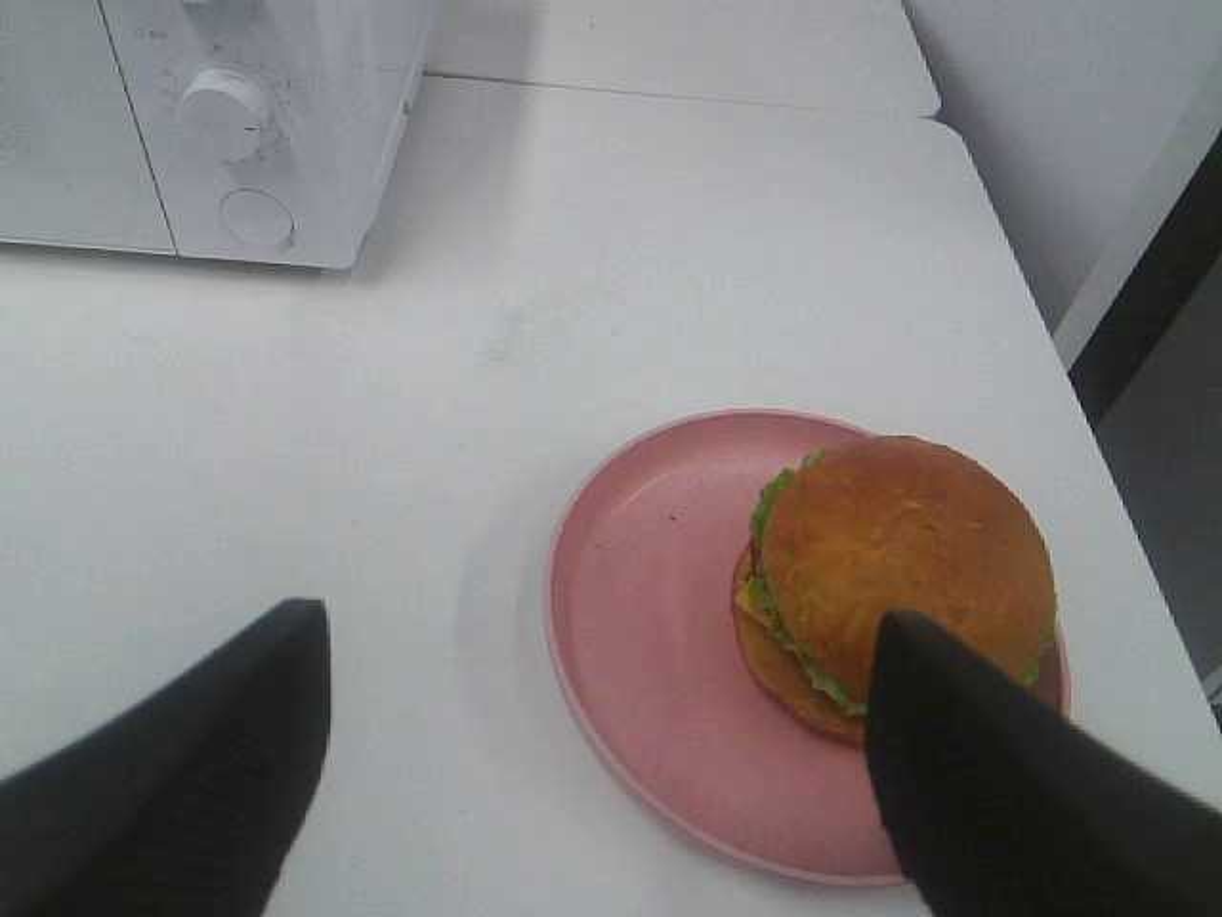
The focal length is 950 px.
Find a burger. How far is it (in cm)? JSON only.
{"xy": [896, 564], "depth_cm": 30.9}
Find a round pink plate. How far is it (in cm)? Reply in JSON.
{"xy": [642, 612], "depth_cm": 39.2}
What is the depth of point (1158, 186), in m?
0.55
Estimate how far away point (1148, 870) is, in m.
0.07
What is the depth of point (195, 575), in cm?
39.8
